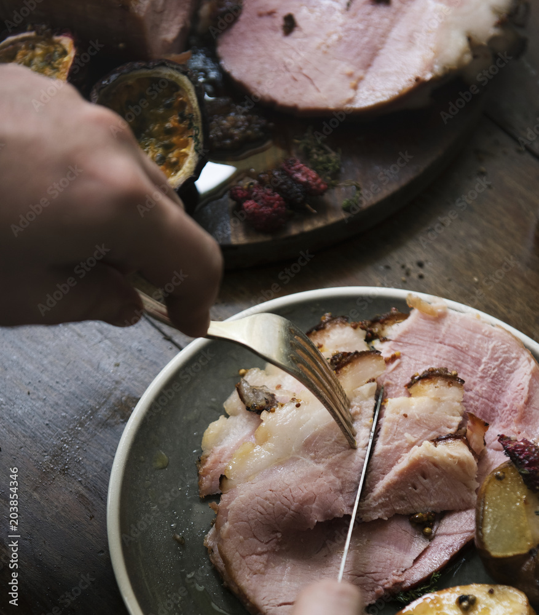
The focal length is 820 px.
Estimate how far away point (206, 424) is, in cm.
39.5
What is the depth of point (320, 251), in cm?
47.8
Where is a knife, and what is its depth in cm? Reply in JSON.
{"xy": [362, 480], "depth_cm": 36.1}
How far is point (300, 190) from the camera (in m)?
0.464
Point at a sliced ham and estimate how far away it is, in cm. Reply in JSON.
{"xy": [414, 423], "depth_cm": 37.4}
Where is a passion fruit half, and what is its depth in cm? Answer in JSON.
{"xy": [160, 114], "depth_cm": 47.2}
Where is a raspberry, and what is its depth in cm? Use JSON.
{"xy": [284, 186], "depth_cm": 46.6}
